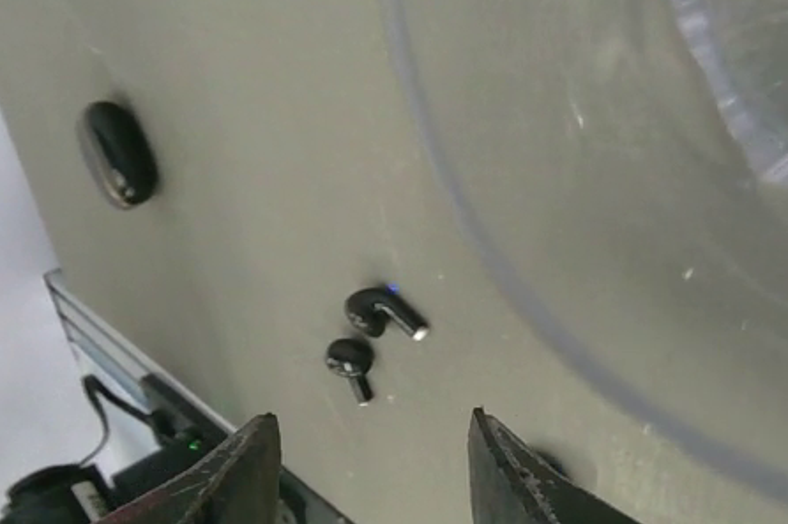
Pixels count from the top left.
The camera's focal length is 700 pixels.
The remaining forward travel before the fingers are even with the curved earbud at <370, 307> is 82 mm.
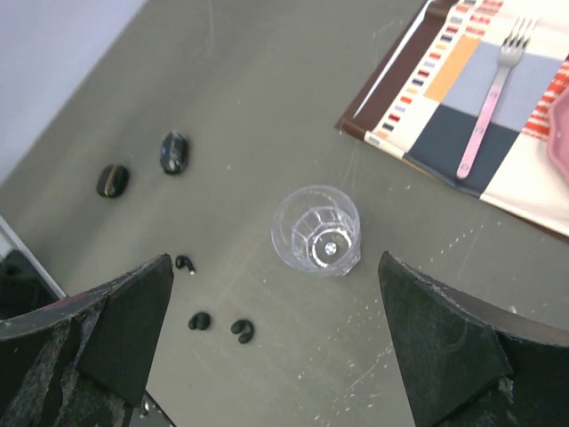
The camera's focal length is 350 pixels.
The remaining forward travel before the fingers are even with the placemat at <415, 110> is 288 mm.
